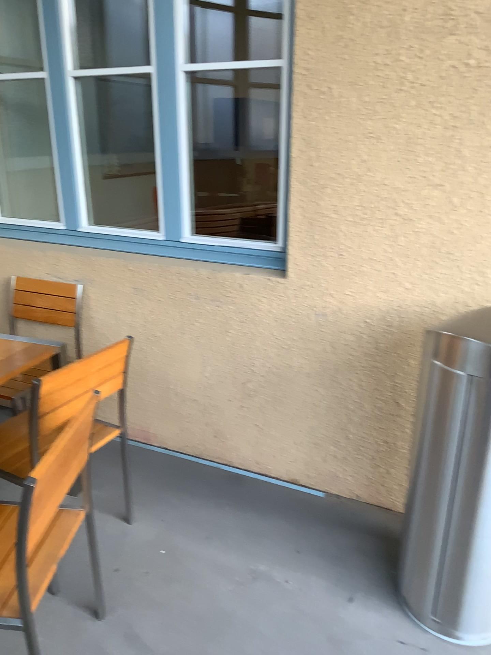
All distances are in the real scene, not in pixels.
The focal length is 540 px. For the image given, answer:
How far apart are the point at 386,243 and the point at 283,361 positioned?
687mm

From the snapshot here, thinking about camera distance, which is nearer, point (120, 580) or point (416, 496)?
point (416, 496)

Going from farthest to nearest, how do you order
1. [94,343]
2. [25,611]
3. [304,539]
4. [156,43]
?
[94,343] > [156,43] > [304,539] > [25,611]

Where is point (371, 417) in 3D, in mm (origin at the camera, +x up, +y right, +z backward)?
(-410, 536, -2297)

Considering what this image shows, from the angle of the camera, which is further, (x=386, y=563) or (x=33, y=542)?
(x=386, y=563)

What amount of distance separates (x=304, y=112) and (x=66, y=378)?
1.30 meters

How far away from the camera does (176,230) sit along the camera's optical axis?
8.50ft

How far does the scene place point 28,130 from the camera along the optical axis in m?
3.37

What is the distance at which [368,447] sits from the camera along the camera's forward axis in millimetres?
2346

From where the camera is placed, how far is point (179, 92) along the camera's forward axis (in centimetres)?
240

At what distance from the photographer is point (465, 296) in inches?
77.5

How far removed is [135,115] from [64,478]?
3.66 metres

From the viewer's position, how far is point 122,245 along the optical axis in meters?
2.65

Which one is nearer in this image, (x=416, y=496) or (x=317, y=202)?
(x=416, y=496)

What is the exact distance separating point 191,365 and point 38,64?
2.27 m

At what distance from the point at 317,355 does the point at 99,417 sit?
46.7 inches

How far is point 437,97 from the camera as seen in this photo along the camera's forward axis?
1.82 metres

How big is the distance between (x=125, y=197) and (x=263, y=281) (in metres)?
2.52

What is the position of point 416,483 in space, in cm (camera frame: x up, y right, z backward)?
(-51, 54, -170)

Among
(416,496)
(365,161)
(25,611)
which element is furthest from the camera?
(365,161)

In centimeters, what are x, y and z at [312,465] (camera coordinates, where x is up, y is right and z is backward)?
(-67, 31, -250)

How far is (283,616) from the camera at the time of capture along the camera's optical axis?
1.83 metres

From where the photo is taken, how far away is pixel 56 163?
136 inches
